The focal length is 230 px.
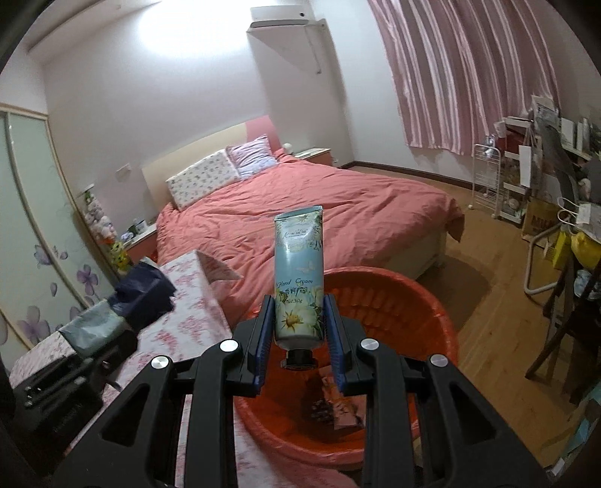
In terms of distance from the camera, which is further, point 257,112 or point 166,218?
point 257,112

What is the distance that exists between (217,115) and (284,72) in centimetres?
98.6

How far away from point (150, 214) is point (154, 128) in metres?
0.904

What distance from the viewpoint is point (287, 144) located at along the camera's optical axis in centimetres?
247.8

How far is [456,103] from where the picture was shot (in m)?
1.402

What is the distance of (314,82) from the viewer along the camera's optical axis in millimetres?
2430

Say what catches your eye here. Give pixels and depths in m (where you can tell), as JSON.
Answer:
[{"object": "bed", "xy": [369, 213], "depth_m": 0.958}, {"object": "pale blue hand cream tube", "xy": [299, 274], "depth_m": 0.122}, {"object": "orange plastic basin", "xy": [421, 312], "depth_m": 0.265}, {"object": "chair", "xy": [564, 300]}]

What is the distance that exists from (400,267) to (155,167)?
7.442 ft

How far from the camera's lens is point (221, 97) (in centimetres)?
201.4

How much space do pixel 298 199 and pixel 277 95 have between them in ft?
5.783

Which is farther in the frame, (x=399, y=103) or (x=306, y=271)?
(x=399, y=103)

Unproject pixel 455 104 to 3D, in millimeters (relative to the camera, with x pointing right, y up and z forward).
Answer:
(1365, 1239, 1414)

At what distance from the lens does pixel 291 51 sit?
212.9 centimetres

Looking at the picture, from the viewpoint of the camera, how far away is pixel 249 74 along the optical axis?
2047 millimetres

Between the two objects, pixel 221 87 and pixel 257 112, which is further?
pixel 257 112

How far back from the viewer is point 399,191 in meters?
1.046

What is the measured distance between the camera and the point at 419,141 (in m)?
2.036

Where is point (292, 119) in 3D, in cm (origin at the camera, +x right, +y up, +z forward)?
(-9.4, 149.5, 249.3)
